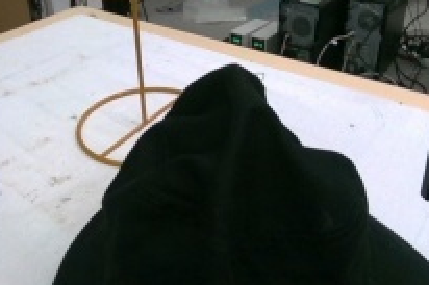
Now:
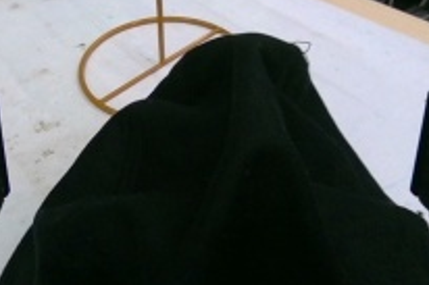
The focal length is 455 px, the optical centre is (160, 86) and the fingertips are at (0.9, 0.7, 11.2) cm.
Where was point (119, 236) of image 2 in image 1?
[179, 176]
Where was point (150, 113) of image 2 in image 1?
[171, 124]
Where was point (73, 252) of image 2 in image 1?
[148, 196]
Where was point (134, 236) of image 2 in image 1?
[189, 172]
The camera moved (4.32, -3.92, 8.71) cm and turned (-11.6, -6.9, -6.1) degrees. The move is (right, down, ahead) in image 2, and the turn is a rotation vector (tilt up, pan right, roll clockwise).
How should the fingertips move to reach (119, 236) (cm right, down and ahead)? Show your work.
Match in image 1: (179, 176)
Lens distortion: small
Without the rotation = (179, 176) rotated by (11.6, 6.9, 6.1) degrees = (229, 88)
Disparity in y = 88 - 236 = -148 px
Pixels from centre = 88 - 86 = 2 px
Depth = (focal length × move down - pixels from centre × move ahead) / disparity = (455 × (-3.92) - 2 × 8.71) / (-148) = (-1783.6 - 17.42) / (-148) = -1801.02 / (-148) = 12.2 cm
Right of the camera = (x - centre x) × depth / focal length = (119 - 160) × 12.2 / 455 = -1.1 cm
Down from the camera = (y - centre y) × depth / focal length = (236 - 86) × 12.2 / 455 = 4.0 cm
From the fingertips = (right, down, depth) - fingertips = (-1.1, 4.0, 12.2) - (0.9, 0.7, 11.2) = (-2.0, 3.3, 1.0) cm
If I closed now, would that point be between the fingertips? no
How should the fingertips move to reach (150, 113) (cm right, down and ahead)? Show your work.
Match in image 1: (171, 124)
Lens distortion: small
Without the rotation = (171, 124) rotated by (11.6, 6.9, 6.1) degrees = (227, 35)
Disparity in y = 35 - 113 = -78 px
Pixels from centre = 35 - 86 = -51 px
Depth = (focal length × move down - pixels from centre × move ahead) / disparity = (455 × (-3.92) - (-51) × 8.71) / (-78) = (-1783.6 - (-444.21)) / (-78) = -1339.39 / (-78) = 17.2 cm
Right of the camera = (x - centre x) × depth / focal length = (150 - 160) × 17.2 / 455 = -0.4 cm
Down from the camera = (y - centre y) × depth / focal length = (113 - 86) × 17.2 / 455 = 1.0 cm
From the fingertips = (right, down, depth) - fingertips = (-0.4, 1.0, 17.2) - (0.9, 0.7, 11.2) = (-1.3, 0.3, 6.0) cm
If I closed now, would that point be between the fingertips? no
